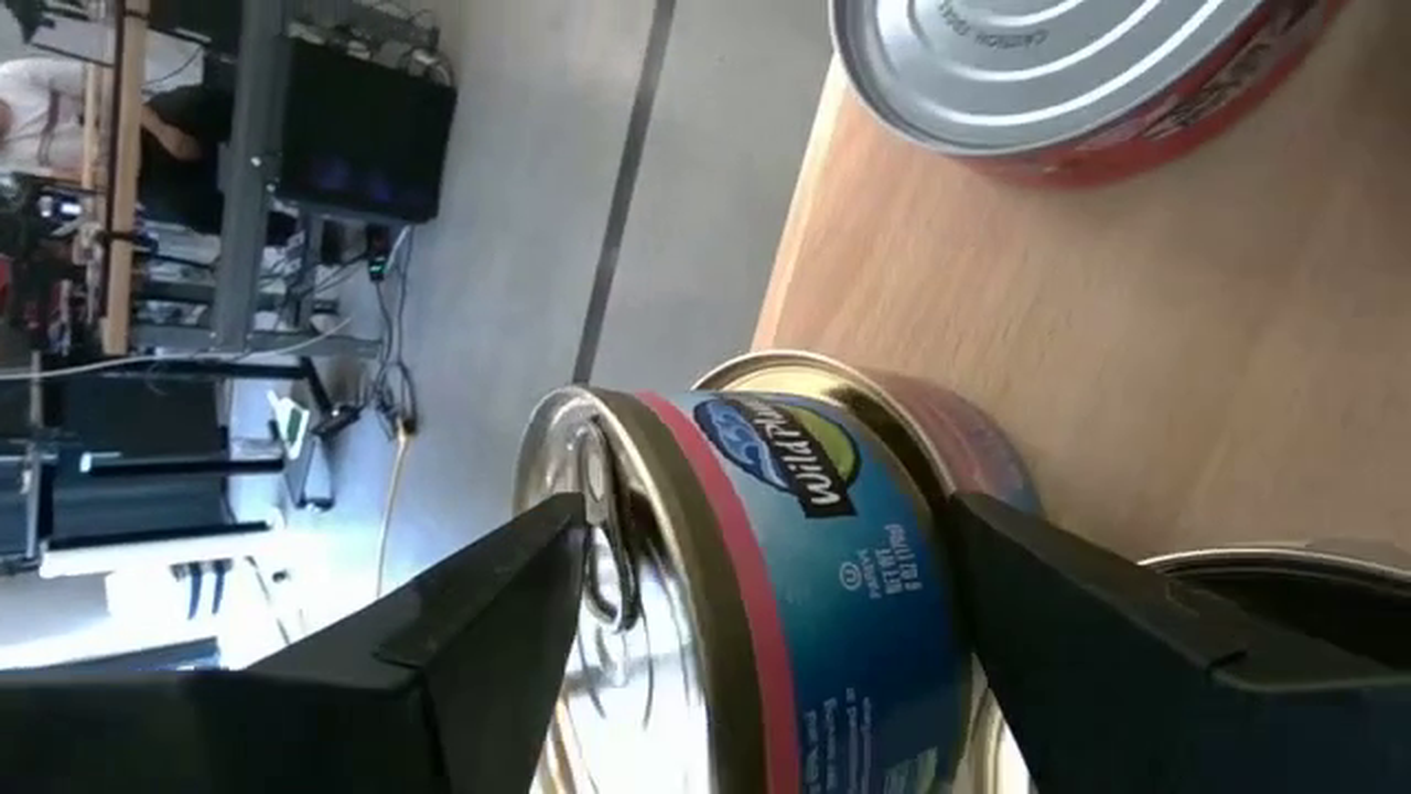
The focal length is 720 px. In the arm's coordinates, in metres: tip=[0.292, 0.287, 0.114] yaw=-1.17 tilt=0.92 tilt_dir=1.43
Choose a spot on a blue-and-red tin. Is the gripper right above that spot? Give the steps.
Blue-and-red tin: pixel (770, 550)
Going straight down, the gripper lands at: (776, 529)
Offset right in the picture ≈ 0.010 m
Offset up in the picture ≈ -0.001 m
Picture right, in the arm's axes = (cos(yaw), sin(yaw)) = (cos(-1.17), sin(-1.17)) = (0.390, -0.921)
Picture up, in the arm's axes = (-sin(yaw), cos(yaw)) = (0.921, 0.390)
Move = offset right × picture right + offset up × picture up = 0.010 × (0.390, -0.921) + (-0.001) × (0.921, 0.390) = (0.003, -0.010) m
Target = tip + move = (0.292, 0.287) + (0.003, -0.010) = (0.295, 0.277) m
Distance to move = √(0.003² + (-0.010)²) = 0.010 m
Lined up (within 0.02 m)? 0.010 < 0.02, so yes
